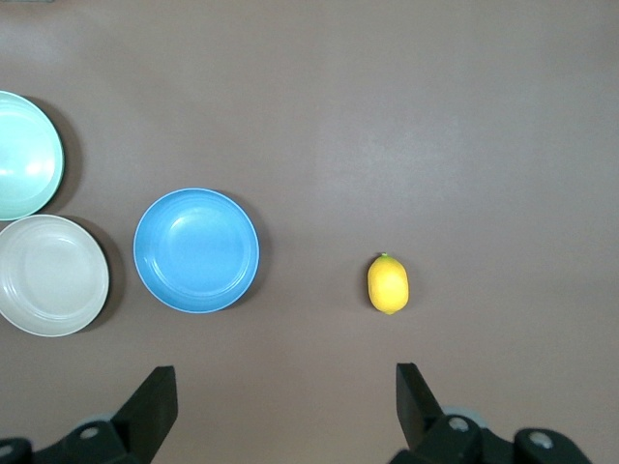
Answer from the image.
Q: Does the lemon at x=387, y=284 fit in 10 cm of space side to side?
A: yes
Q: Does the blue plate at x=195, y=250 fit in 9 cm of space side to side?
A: no
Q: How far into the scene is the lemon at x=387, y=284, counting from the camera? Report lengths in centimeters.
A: Its depth is about 54.1 cm.
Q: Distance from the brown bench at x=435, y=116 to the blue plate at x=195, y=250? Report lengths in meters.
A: Just about 0.431 m.
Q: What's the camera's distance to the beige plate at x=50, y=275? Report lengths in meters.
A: Close to 0.603 m.
